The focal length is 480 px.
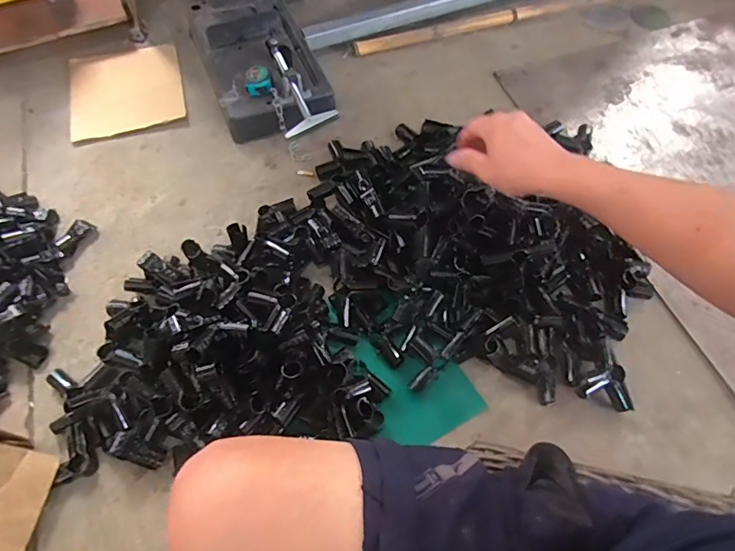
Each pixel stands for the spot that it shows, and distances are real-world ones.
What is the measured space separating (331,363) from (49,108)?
3.237 ft

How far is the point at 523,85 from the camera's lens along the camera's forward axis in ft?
4.006

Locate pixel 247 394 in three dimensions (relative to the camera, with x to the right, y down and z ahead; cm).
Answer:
(-18.7, 18.5, 75.3)

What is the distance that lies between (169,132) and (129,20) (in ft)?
1.534

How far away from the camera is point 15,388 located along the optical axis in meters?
0.839

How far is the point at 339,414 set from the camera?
0.755 metres

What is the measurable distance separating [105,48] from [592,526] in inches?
59.63

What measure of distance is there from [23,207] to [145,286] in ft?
1.143

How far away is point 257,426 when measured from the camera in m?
0.760

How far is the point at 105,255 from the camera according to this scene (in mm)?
967

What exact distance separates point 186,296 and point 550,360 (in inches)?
25.18

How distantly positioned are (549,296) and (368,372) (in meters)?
0.365

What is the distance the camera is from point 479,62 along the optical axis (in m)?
1.232

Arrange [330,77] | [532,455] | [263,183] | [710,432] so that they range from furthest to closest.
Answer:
[330,77]
[263,183]
[710,432]
[532,455]

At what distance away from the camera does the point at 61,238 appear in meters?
0.978

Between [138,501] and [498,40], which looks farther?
[498,40]

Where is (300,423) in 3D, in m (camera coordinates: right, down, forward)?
(-0.110, 0.242, 0.792)

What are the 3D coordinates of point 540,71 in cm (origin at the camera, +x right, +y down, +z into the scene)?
(44.5, -52.6, 124.9)

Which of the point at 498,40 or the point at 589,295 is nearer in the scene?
the point at 589,295

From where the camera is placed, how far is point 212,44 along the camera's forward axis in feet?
3.861

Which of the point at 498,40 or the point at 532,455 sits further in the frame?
the point at 498,40

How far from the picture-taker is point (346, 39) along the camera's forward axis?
4.176 feet

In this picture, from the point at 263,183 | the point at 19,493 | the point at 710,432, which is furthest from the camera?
the point at 263,183
